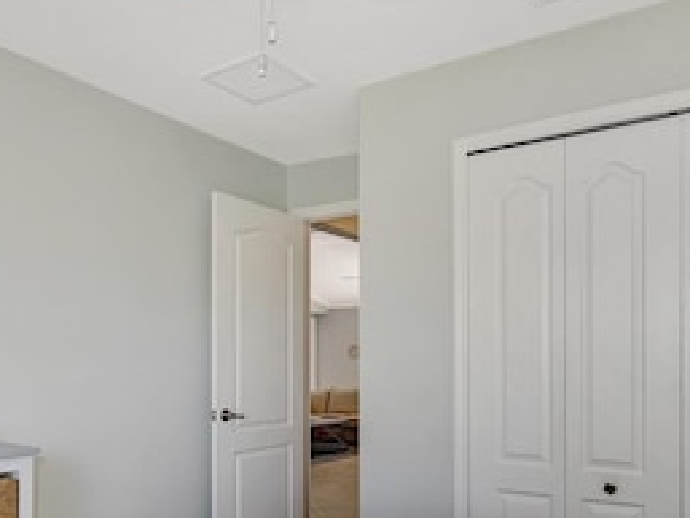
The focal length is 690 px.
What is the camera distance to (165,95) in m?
3.23

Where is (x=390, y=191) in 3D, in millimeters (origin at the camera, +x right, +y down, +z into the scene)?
(187, -267, 3082)

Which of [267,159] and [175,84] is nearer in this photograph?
[175,84]

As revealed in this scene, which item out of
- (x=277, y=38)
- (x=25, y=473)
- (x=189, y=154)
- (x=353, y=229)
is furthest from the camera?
(x=353, y=229)

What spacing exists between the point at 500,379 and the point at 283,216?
1775mm

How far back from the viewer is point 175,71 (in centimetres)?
298

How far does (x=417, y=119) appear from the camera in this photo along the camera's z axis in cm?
305

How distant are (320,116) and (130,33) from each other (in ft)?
3.63

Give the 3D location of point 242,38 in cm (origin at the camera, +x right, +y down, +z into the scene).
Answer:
(-39, -80, 272)

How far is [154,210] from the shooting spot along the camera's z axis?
3364 mm

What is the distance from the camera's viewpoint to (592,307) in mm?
2565

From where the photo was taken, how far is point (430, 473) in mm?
2782

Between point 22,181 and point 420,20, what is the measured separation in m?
1.65

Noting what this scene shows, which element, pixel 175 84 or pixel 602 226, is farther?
pixel 175 84

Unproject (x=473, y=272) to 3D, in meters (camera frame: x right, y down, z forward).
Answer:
(0.51, 0.07, 2.82)

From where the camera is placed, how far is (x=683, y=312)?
7.89 feet

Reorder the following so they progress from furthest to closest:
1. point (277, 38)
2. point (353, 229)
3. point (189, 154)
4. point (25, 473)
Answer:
point (353, 229) → point (189, 154) → point (277, 38) → point (25, 473)

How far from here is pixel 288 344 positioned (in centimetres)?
397

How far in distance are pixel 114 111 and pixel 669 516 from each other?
2.81 metres

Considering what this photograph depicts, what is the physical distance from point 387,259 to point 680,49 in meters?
1.28

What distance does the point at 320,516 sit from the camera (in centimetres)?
487

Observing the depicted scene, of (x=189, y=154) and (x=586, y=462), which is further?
(x=189, y=154)

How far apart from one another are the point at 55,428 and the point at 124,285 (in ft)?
2.40
